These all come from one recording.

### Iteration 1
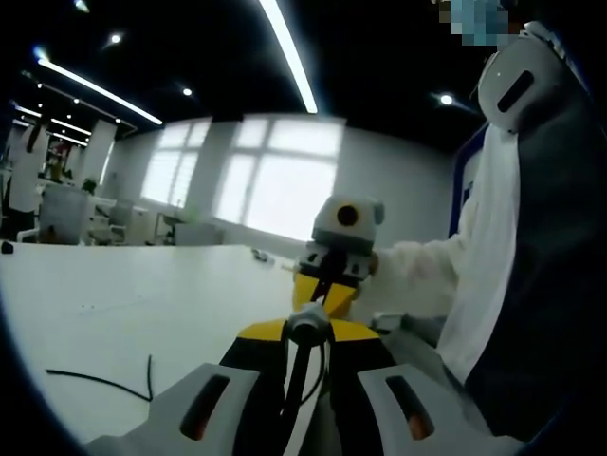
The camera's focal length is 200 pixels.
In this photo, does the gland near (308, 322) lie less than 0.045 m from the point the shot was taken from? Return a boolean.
false

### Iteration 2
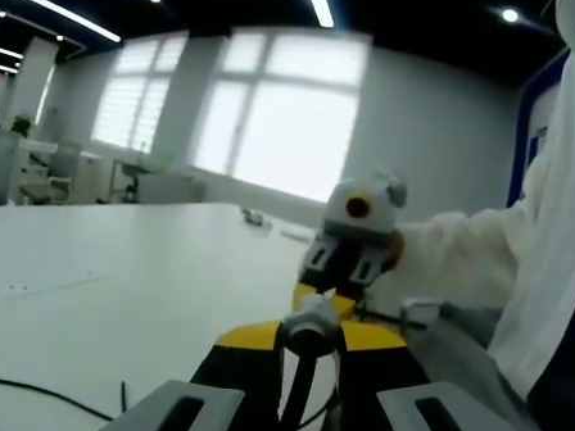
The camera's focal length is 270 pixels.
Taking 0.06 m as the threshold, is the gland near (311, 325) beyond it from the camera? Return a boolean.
true

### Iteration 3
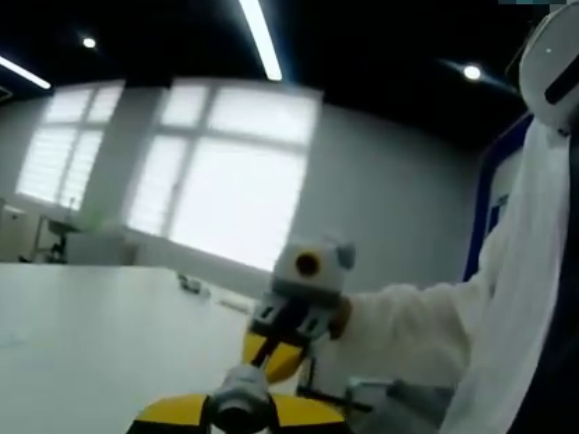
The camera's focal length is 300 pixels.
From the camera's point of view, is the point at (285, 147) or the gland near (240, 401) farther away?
point at (285, 147)
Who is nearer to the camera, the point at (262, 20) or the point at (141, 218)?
point at (262, 20)
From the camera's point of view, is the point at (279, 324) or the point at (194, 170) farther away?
point at (194, 170)

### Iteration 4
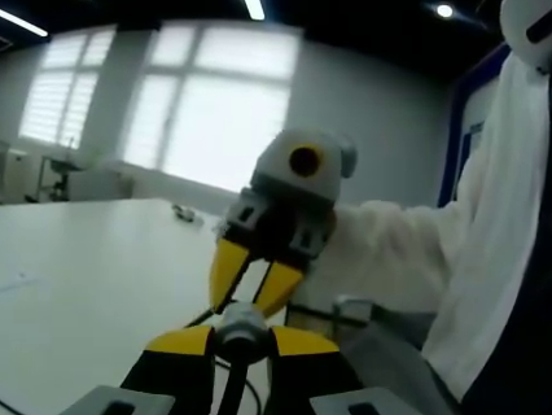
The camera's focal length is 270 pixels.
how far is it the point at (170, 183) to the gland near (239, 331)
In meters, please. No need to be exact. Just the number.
2.7
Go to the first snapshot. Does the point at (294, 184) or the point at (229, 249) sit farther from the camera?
point at (294, 184)
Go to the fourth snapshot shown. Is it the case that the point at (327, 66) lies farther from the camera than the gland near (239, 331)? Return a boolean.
true
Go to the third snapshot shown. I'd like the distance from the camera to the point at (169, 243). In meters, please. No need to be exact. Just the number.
2.6
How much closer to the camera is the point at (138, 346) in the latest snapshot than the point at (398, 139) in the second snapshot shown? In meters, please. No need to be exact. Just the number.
1.8
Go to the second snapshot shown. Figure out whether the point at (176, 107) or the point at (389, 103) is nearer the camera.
point at (389, 103)
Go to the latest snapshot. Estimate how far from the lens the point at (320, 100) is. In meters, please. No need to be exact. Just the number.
2.4
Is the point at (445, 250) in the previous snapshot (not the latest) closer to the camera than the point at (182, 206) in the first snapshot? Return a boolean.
true
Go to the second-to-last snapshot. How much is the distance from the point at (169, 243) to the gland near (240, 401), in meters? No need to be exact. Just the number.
2.8
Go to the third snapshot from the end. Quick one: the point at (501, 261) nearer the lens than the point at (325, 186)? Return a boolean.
true
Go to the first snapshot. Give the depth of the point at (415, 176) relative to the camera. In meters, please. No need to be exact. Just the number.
2.2
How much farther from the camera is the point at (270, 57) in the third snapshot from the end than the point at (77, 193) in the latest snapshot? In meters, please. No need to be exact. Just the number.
1.3
